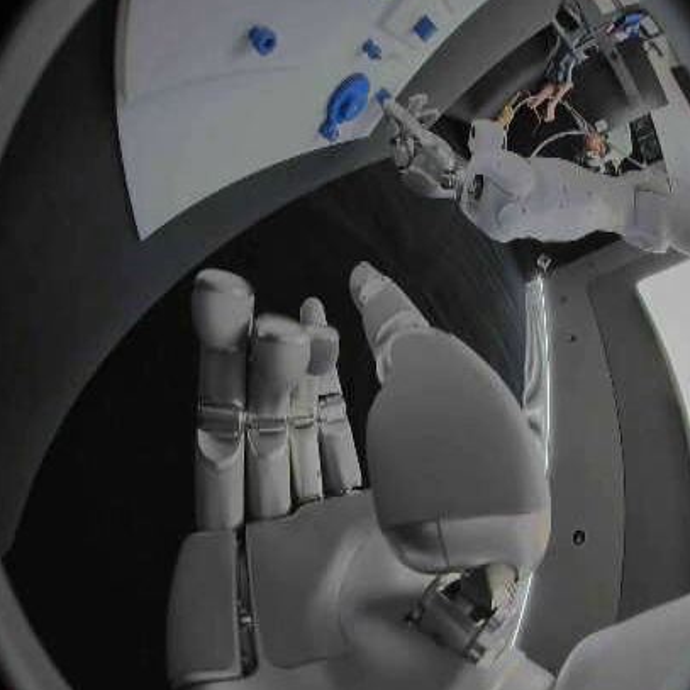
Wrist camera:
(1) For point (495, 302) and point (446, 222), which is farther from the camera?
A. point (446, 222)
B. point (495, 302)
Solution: B
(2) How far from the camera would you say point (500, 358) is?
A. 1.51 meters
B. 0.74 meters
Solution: A
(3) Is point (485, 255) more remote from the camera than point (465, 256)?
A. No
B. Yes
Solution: B
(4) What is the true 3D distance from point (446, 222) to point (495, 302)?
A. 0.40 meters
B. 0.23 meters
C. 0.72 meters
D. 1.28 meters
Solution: C
